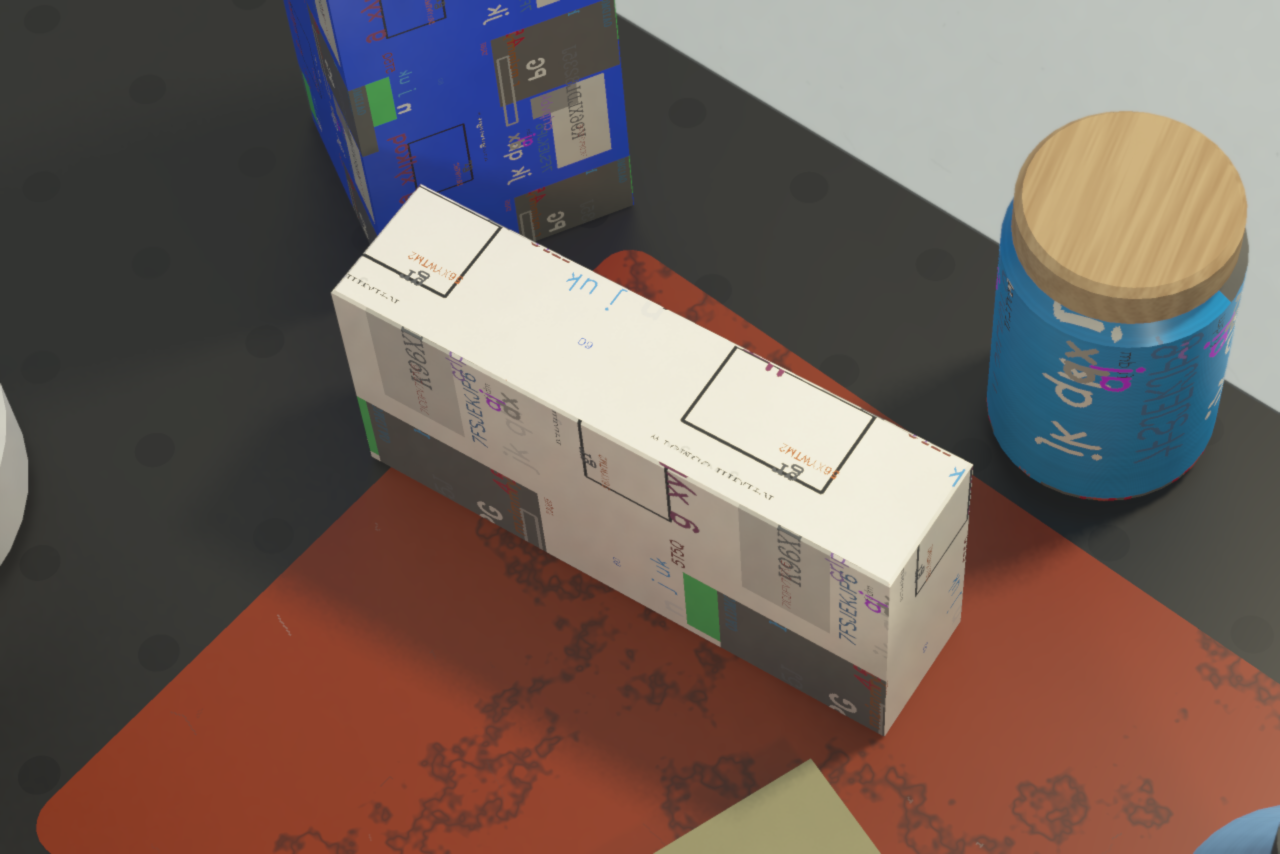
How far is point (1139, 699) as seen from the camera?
0.792 meters

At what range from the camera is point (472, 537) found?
82.9 centimetres

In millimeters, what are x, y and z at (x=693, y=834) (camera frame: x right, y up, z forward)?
(14, -104, 769)

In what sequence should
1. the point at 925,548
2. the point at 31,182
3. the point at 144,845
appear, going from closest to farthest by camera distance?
the point at 925,548 < the point at 144,845 < the point at 31,182

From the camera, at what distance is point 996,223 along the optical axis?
1.712 meters

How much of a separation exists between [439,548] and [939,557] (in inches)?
5.93

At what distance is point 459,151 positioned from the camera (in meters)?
0.831

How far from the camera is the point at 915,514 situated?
72.9 cm

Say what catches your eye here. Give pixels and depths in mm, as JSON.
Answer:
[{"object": "box", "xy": [658, 456], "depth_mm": 742}]

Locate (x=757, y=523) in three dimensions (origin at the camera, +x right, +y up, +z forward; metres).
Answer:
(0.029, -0.024, 0.735)

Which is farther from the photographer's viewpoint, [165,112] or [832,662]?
[165,112]

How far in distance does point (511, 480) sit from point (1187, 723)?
18.9cm

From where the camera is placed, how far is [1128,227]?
748 millimetres

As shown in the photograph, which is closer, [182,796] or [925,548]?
[925,548]

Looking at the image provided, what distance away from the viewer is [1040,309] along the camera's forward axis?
75.9 centimetres

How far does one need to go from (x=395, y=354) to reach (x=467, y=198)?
84mm

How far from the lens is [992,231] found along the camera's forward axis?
171.0 cm

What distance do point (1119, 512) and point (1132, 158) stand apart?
4.37 inches
